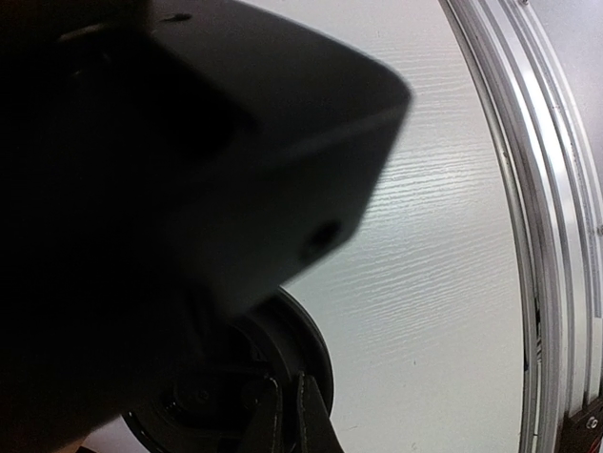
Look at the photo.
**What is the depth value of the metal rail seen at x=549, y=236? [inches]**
8.7 in, roughly.

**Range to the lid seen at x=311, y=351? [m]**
The lid seen at x=311, y=351 sits about 0.102 m away.

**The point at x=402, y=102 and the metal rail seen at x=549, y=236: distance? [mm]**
~168 mm

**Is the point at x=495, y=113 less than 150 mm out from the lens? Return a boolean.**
False

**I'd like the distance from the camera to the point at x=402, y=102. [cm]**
It's about 22.4 cm away.

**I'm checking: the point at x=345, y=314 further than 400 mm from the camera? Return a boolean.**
False

